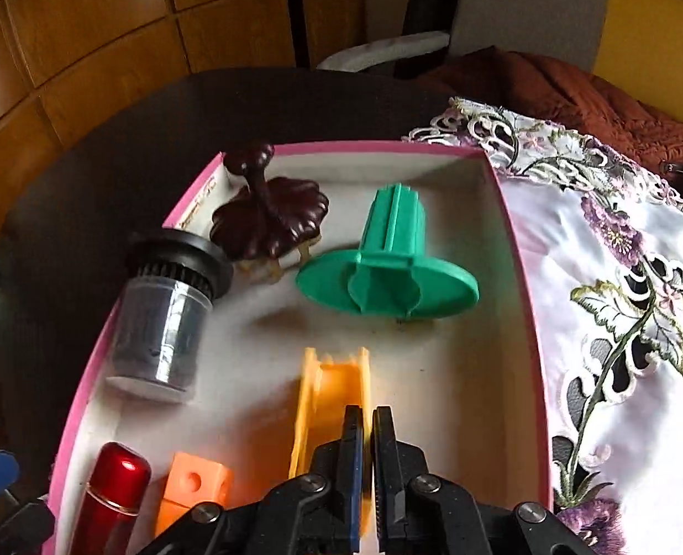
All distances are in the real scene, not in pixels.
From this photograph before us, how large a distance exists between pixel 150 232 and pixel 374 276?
10.0 cm

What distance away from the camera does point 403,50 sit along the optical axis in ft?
2.042

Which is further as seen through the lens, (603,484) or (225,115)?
(225,115)

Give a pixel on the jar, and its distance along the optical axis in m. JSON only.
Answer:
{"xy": [168, 322], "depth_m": 0.122}

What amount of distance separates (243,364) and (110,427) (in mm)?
80

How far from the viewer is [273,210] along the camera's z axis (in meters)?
0.158

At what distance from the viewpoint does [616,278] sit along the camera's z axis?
161 millimetres

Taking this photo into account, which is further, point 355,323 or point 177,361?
point 355,323

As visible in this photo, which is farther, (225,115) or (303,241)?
(225,115)

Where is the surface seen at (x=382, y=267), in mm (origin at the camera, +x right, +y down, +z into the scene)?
(16, -4, 130)

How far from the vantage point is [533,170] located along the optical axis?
0.748ft

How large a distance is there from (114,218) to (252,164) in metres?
0.201

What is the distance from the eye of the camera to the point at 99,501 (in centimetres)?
8.7

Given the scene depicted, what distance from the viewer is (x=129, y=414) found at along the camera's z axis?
0.135 meters

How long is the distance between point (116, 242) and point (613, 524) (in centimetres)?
36.2

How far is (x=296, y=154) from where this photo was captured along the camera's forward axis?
221mm

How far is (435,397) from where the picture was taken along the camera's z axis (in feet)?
0.418

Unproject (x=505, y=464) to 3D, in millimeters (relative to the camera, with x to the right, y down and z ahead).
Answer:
(62, 69, 103)
